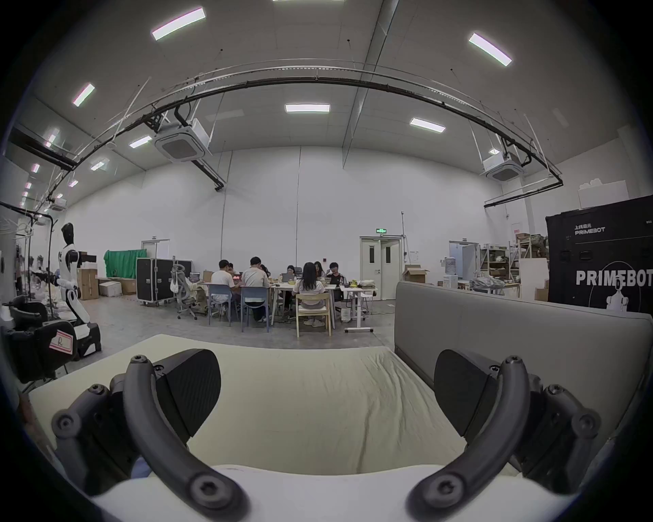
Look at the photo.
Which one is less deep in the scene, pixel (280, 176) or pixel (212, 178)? Pixel (212, 178)
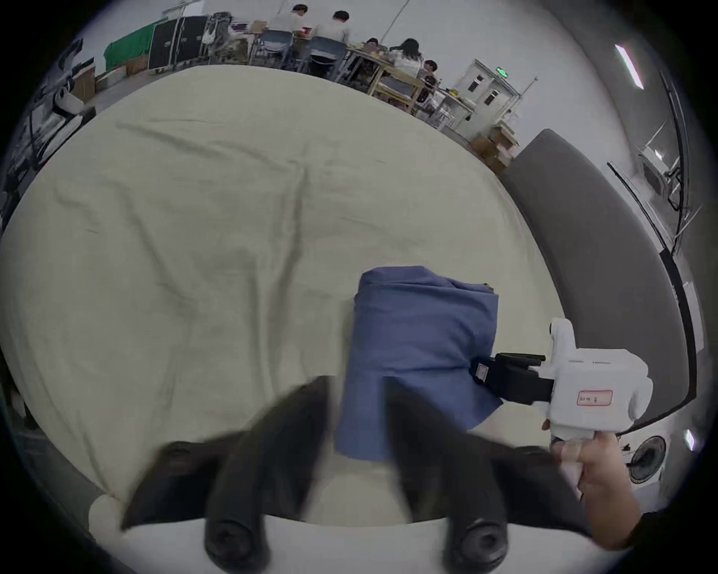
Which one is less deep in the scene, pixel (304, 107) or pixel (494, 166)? Pixel (304, 107)
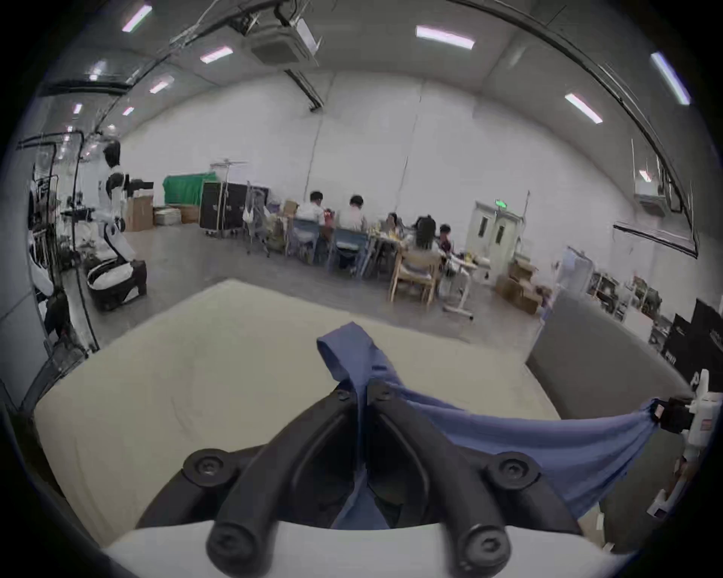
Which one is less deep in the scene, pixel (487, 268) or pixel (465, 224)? Pixel (487, 268)
